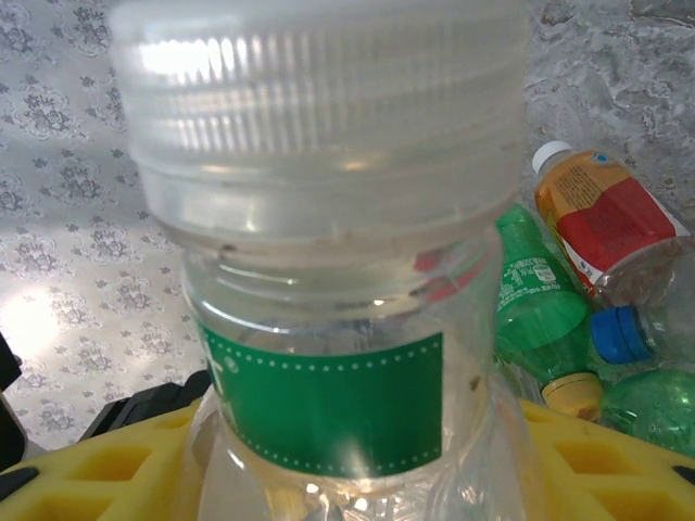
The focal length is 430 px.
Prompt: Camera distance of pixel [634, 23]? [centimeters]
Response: Looks like 35.7 cm.

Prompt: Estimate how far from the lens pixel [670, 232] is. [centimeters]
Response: Estimated at 21.2 cm.

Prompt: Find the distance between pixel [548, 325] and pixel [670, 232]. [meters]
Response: About 0.077 m.

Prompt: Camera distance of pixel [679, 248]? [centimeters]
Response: 21.0 cm.

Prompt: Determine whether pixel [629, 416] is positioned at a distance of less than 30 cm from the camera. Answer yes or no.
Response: yes

